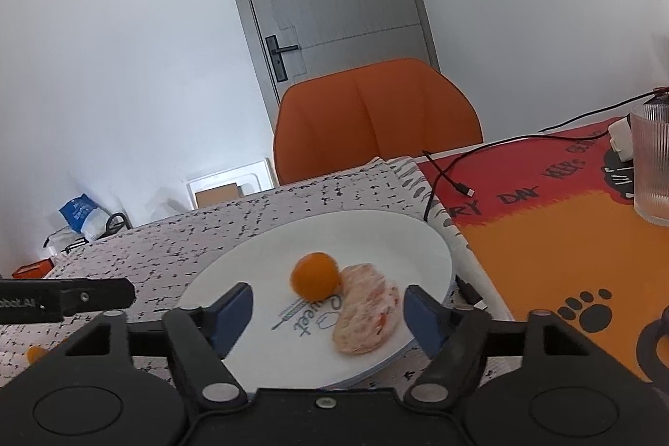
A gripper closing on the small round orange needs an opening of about 1.5 inches.
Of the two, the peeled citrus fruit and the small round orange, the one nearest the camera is the peeled citrus fruit.
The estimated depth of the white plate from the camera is 12.5 inches.
